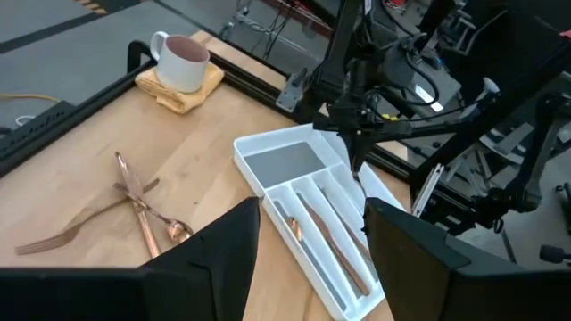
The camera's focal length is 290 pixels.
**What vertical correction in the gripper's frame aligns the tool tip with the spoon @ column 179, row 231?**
Move 0.206 m down.

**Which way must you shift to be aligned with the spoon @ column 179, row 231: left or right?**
The answer is left.

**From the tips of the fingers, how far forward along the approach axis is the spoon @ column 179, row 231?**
0.302 m more.

